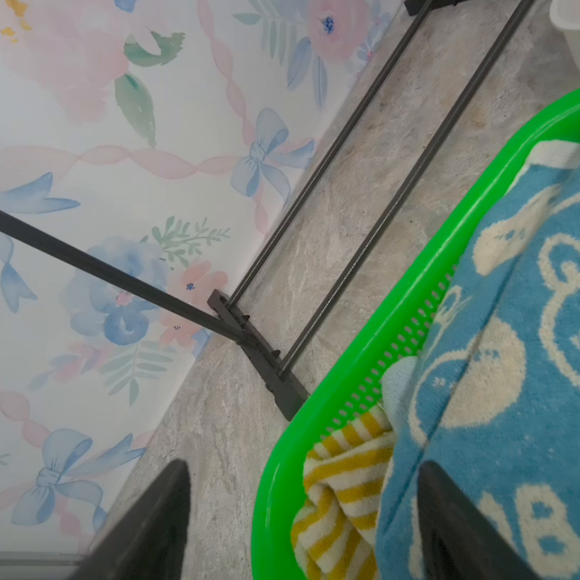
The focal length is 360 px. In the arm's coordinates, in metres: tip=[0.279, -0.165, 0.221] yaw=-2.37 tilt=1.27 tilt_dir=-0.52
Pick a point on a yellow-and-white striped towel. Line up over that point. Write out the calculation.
Yellow-and-white striped towel: at (347, 461)
Spot straight below the gripper: (539, 538)
Offset right in the image ≈ -0.078 m
Offset up in the image ≈ 0.037 m
Image right, in the arm's axes = (cos(yaw), sin(yaw)) = (cos(-2.37), sin(-2.37)) = (-0.717, -0.697)
Image up, in the arm's axes = (-sin(yaw), cos(yaw)) = (0.697, -0.717)
Move = offset right × image right + offset up × image up = -0.078 × (-0.717, -0.697) + 0.037 × (0.697, -0.717) = (0.082, 0.028) m
Goal = tip + move = (0.279, -0.165) + (0.082, 0.028) = (0.361, -0.137) m
Length of the move = √(0.082² + 0.028²) = 0.087 m
Lined up to begin with (within 0.02 m)? 0.087 ≥ 0.02, so no
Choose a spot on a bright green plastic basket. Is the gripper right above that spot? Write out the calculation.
Bright green plastic basket: at (382, 340)
Spot straight below the gripper: (539, 538)
Offset right in the image ≈ -0.036 m
Offset up in the image ≈ 0.101 m
Image right, in the arm's axes = (cos(yaw), sin(yaw)) = (cos(-2.37), sin(-2.37)) = (-0.717, -0.697)
Image up, in the arm's axes = (-sin(yaw), cos(yaw)) = (0.697, -0.717)
Move = offset right × image right + offset up × image up = -0.036 × (-0.717, -0.697) + 0.101 × (0.697, -0.717) = (0.096, -0.047) m
Goal = tip + move = (0.279, -0.165) + (0.096, -0.047) = (0.375, -0.212) m
Length of the move = √(0.096² + (-0.047)²) = 0.107 m
Lined up (within 0.02 m)? 0.107 ≥ 0.02, so no
